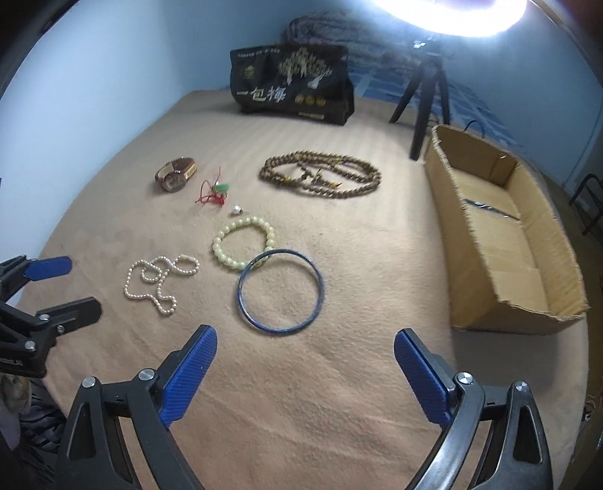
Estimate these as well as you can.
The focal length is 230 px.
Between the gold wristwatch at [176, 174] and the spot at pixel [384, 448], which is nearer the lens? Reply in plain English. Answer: Of the spot at pixel [384, 448] and the gold wristwatch at [176, 174], the one in front from the camera's view is the spot at pixel [384, 448].
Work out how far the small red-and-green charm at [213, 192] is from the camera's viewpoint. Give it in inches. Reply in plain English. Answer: Looking through the camera, the small red-and-green charm at [213, 192] is about 10 inches away.
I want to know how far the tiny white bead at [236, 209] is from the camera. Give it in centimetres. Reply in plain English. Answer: Measured from the camera, the tiny white bead at [236, 209] is 23 centimetres away.
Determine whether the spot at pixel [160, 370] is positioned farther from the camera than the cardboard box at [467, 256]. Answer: no
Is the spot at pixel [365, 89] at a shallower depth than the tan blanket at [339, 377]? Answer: no
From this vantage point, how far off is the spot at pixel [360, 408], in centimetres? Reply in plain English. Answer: The spot at pixel [360, 408] lies at roughly 14 centimetres from the camera.
